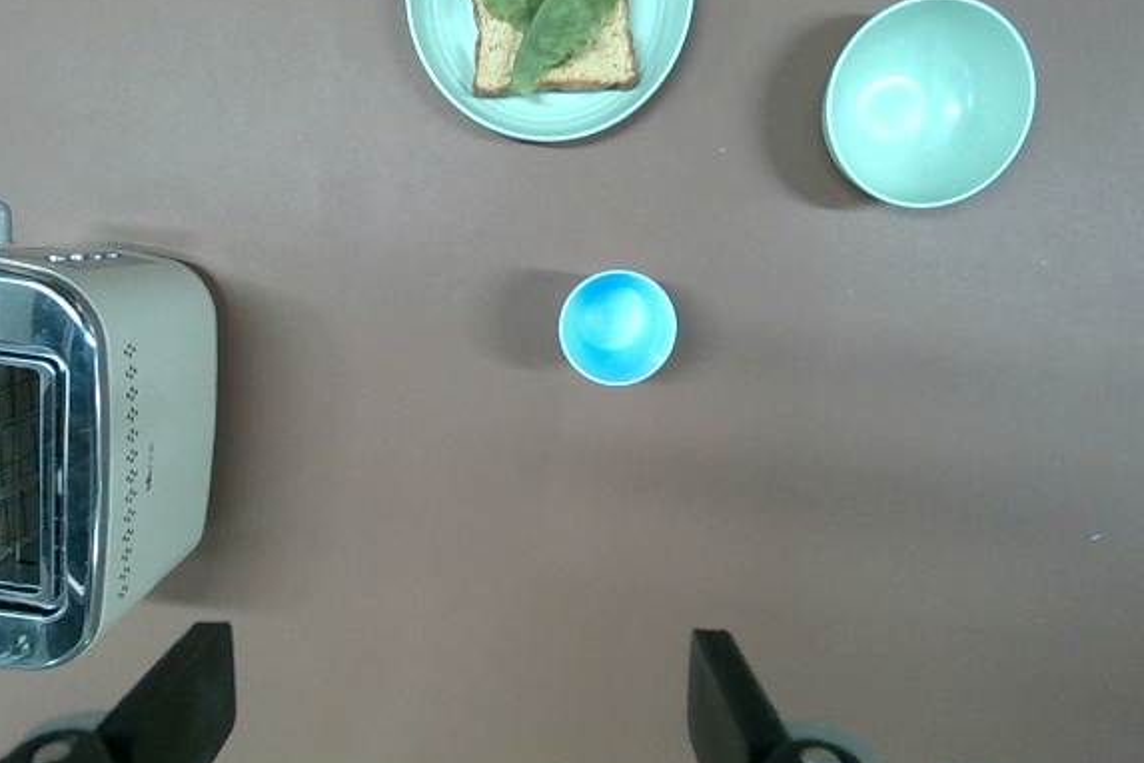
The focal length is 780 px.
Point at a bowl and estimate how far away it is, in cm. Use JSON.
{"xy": [933, 88], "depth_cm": 53.8}
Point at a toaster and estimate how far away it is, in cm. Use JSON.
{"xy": [72, 354], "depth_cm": 42.9}
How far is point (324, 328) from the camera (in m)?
0.605
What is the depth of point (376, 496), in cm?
62.8
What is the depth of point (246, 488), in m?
0.632
